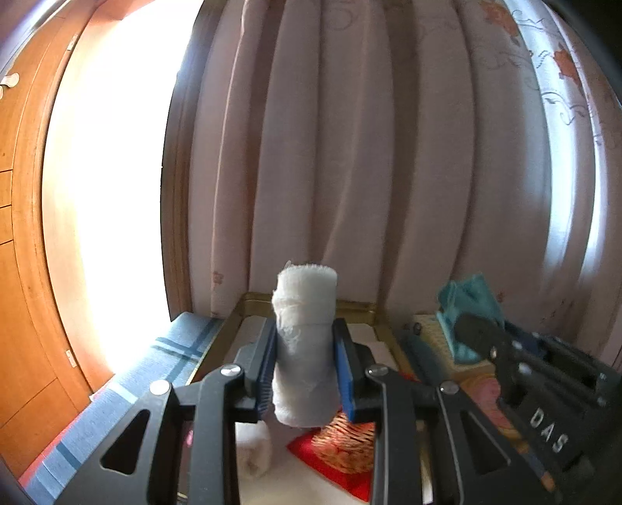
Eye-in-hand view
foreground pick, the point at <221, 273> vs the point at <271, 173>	point at <271, 173>
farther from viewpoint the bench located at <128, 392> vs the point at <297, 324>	bench located at <128, 392>
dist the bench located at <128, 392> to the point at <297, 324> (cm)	22.0
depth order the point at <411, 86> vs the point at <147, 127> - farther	point at <147, 127>
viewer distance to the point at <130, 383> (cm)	18.3
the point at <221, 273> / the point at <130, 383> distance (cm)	18.8
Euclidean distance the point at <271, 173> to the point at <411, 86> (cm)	21.8
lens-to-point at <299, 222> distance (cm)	29.1
